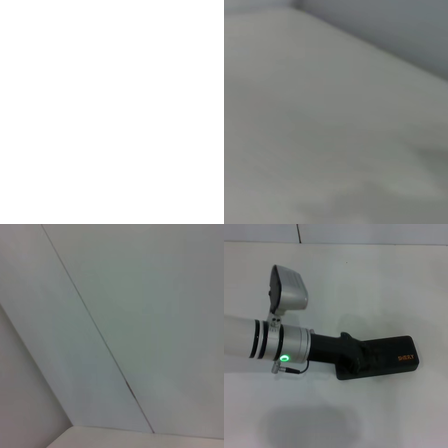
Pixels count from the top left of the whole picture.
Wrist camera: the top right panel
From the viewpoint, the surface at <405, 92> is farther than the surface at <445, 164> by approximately 13cm.
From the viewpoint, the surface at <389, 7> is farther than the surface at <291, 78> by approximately 19cm.
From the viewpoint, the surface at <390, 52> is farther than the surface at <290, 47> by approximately 12cm.
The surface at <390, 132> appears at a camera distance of 55cm.
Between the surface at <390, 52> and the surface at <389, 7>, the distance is 5cm.
